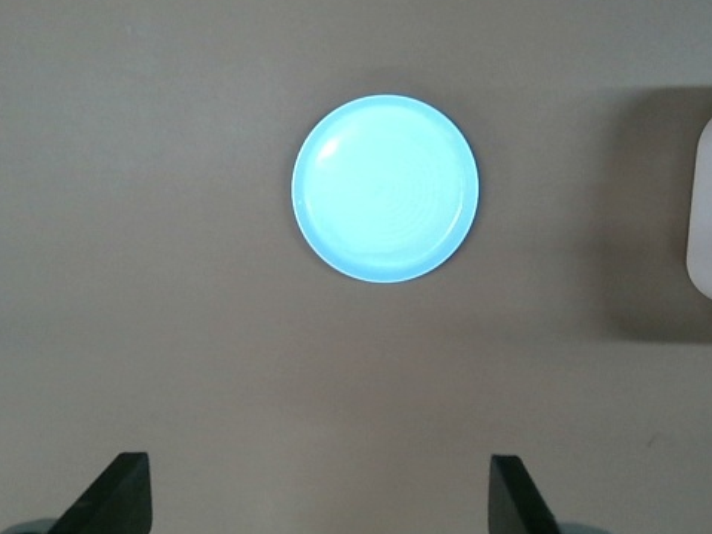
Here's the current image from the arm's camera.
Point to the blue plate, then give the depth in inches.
(384, 186), 23.0 inches

